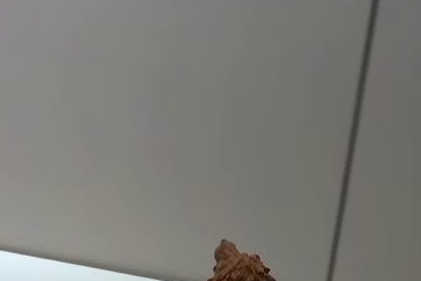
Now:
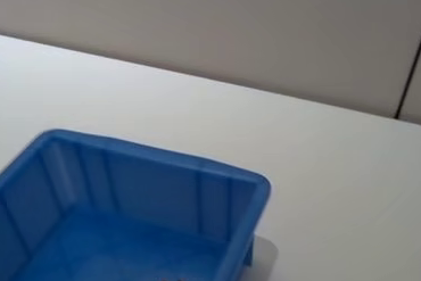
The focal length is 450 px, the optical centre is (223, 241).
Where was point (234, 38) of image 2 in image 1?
[177, 245]
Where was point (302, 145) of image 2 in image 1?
out of view
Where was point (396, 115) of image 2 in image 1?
out of view
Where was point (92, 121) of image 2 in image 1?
out of view
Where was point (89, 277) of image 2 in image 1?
out of view
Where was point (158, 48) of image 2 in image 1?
[110, 253]
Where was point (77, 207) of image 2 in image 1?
out of view
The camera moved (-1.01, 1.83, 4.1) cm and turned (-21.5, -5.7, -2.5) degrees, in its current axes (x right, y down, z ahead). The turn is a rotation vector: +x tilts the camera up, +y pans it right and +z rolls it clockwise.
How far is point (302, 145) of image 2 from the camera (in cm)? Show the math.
Same point in image 1: out of view, so can't triangulate
Estimated depth: about 44.9 cm
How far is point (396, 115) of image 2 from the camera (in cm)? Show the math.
Same point in image 1: out of view, so can't triangulate
Estimated depth: about 48.8 cm
